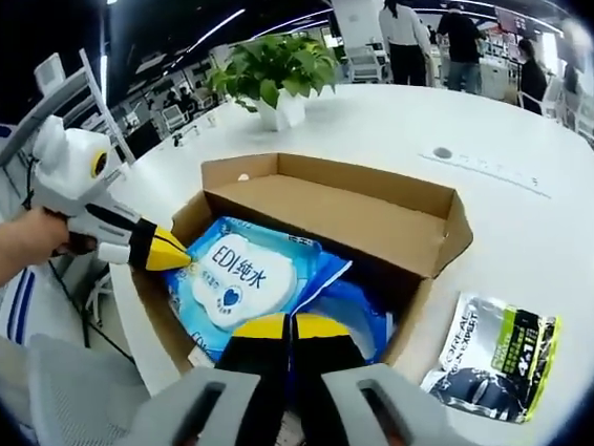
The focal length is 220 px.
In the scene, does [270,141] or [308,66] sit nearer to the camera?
[308,66]

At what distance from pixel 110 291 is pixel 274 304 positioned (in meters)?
2.152

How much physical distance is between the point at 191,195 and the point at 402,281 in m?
0.501

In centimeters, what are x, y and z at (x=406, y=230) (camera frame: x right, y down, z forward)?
(10.6, 0.8, 19.5)

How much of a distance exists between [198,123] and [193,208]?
1272 mm

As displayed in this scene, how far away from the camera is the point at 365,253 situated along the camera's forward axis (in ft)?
0.500

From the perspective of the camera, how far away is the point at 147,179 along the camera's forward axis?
753 millimetres

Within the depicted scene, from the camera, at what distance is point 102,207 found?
0.514ft

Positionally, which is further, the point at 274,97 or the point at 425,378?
the point at 274,97

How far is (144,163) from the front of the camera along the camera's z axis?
1046mm

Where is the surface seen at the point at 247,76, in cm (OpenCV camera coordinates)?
(-12.7, -38.2, 47.3)

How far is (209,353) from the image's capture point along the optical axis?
130 mm

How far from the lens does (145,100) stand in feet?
14.148

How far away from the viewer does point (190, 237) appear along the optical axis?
290mm

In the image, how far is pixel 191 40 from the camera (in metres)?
3.839

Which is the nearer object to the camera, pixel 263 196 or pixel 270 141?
pixel 263 196

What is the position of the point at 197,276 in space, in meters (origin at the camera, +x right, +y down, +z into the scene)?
(-0.089, 0.049, 0.182)

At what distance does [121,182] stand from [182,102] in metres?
5.372

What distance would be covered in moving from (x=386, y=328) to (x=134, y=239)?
0.736 ft

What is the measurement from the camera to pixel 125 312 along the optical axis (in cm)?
27.9

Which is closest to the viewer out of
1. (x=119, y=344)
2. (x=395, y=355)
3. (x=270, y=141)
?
(x=395, y=355)

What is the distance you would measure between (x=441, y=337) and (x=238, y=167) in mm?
349

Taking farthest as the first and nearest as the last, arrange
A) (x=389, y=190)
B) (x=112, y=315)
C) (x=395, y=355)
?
(x=112, y=315) > (x=389, y=190) > (x=395, y=355)
